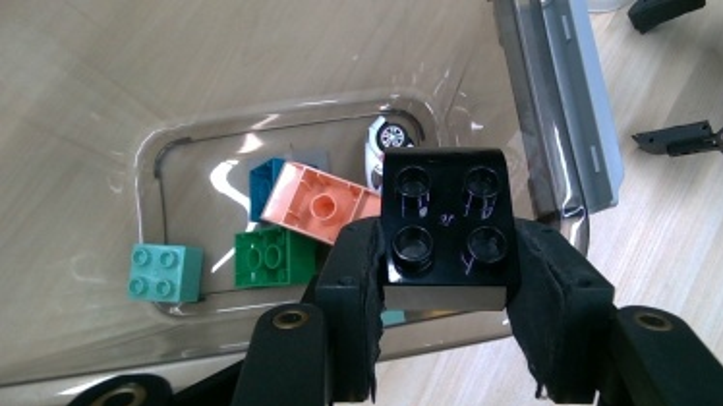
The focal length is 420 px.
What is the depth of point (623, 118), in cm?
27.8
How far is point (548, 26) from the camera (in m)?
0.157
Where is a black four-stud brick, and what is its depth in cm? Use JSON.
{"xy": [445, 227], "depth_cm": 10.4}
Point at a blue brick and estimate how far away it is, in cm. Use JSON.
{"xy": [263, 178], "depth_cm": 24.6}
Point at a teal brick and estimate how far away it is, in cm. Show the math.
Position in the image: (167, 271)
Edges: (163, 302), (167, 246)
Apparent size = sqrt((167 - 163)**2 + (302 - 246)**2) = 56 px
Physical size ~ 3.1 cm
Depth = focal length * physical size / apparent size = 420 * 3.1 / 56 = 23.2 cm
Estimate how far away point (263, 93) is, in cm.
27.4
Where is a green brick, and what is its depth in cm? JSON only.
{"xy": [269, 260], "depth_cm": 23.4}
